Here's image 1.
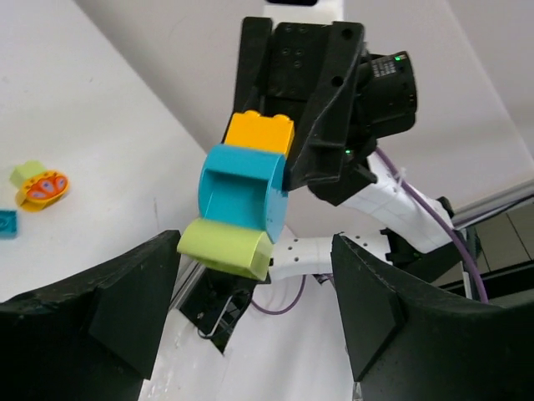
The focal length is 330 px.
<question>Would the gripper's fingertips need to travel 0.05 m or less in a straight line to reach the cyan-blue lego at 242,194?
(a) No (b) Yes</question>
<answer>b</answer>
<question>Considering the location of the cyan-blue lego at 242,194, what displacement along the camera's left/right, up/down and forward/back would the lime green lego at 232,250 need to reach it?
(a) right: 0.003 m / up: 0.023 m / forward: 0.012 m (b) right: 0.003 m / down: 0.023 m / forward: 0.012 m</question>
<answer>a</answer>
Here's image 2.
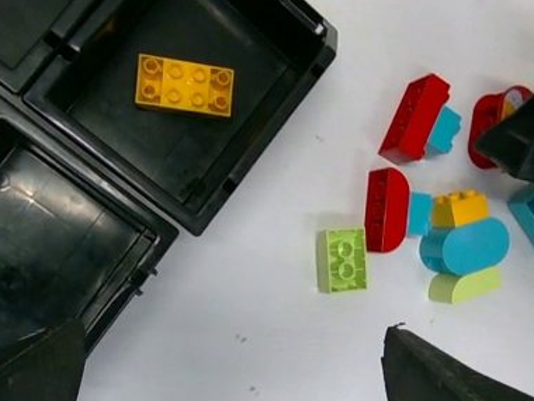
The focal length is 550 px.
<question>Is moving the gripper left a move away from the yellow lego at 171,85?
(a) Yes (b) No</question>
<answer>b</answer>
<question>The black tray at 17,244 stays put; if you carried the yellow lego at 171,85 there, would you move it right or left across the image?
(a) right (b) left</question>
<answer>b</answer>
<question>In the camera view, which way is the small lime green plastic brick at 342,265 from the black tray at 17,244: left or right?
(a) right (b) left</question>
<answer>a</answer>
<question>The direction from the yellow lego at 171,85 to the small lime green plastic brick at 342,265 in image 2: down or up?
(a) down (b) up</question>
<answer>a</answer>
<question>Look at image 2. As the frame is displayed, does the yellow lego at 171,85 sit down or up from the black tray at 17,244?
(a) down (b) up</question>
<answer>b</answer>
